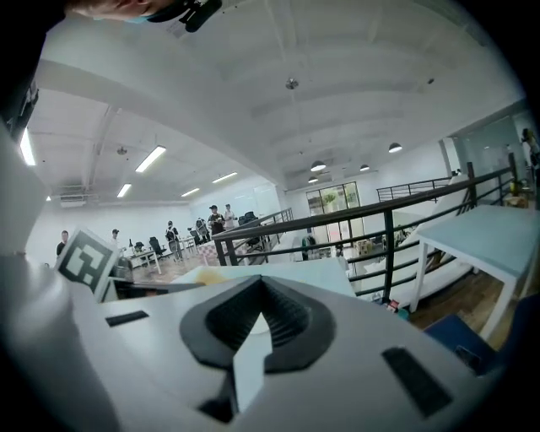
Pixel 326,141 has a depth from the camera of 4.30 meters.
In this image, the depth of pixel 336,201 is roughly 5.62 meters.
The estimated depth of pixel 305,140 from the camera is 4.17 meters.
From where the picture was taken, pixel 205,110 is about 1.18 meters away.
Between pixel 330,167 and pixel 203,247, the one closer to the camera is pixel 203,247.
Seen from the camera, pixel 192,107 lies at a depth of 0.98 meters.
